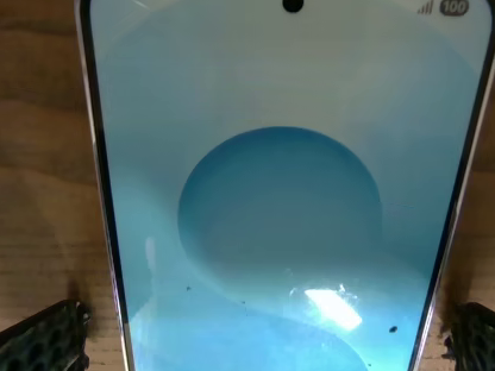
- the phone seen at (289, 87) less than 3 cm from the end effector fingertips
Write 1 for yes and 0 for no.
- 0
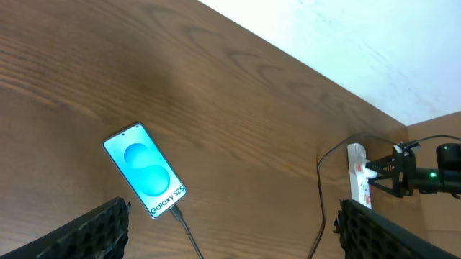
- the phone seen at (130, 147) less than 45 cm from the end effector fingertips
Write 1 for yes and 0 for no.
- 1
